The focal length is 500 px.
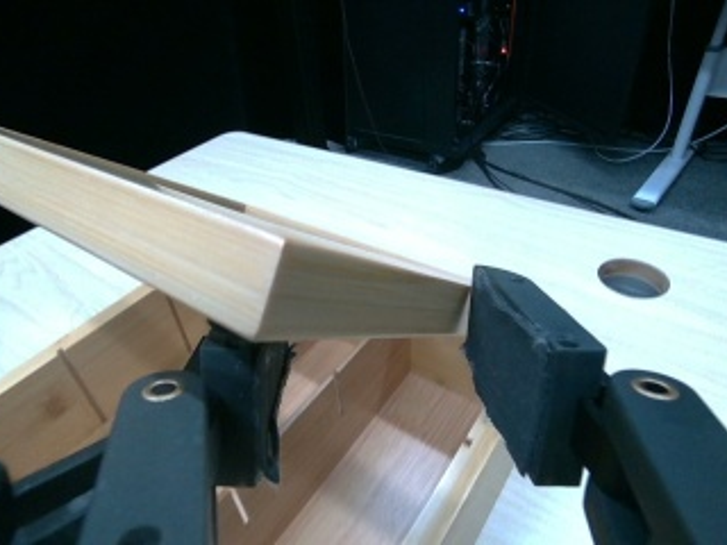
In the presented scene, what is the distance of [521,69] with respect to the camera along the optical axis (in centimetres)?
210.8

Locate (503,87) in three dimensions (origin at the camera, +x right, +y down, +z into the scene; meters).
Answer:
(0.582, -0.776, 2.095)

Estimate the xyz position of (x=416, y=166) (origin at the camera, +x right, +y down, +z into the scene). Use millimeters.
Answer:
(199, -399, 1879)

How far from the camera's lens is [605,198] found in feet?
5.403

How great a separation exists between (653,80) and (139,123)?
1.823 m

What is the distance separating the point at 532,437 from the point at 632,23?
1963 mm

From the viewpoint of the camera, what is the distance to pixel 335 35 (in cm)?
166.0

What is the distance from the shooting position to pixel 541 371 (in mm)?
72

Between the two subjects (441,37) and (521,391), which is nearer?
(521,391)

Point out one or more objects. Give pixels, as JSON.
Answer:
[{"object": "lid", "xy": [198, 248]}]

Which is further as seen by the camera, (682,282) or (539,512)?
(682,282)

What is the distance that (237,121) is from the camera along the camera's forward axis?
5.045 ft

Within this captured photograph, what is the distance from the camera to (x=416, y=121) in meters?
1.802

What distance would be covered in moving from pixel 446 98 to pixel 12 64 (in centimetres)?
125.9

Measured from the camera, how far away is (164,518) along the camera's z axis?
47 millimetres

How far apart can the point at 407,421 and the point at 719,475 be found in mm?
253

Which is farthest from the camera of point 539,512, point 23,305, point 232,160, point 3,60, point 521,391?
point 3,60

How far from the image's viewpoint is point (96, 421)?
29.1 cm
